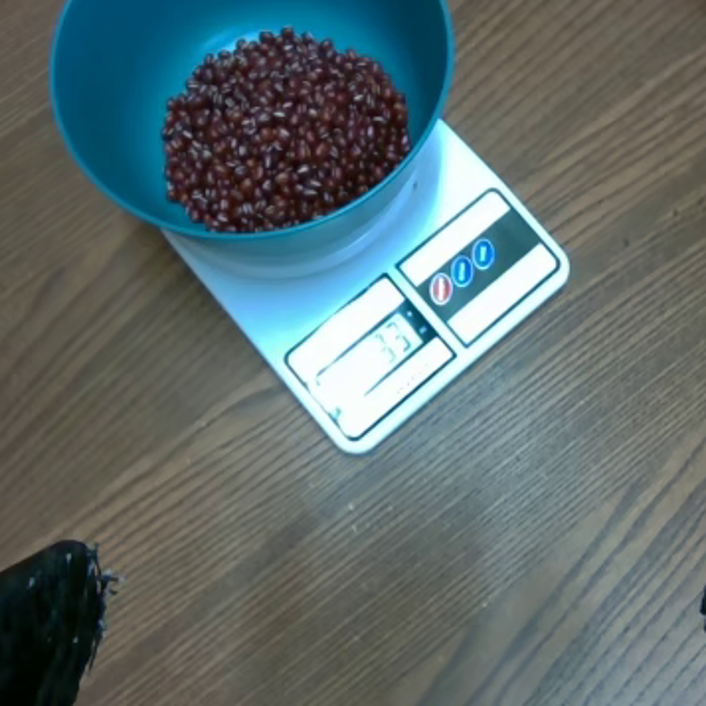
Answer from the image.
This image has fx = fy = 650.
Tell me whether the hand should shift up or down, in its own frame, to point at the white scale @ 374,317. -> down
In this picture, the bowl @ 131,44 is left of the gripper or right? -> left
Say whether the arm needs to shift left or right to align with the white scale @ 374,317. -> left
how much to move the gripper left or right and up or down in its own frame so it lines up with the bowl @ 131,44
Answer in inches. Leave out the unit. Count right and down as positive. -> [-5, -3]
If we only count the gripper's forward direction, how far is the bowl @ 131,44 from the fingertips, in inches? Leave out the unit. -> 10
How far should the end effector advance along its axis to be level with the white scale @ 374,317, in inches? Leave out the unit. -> 9
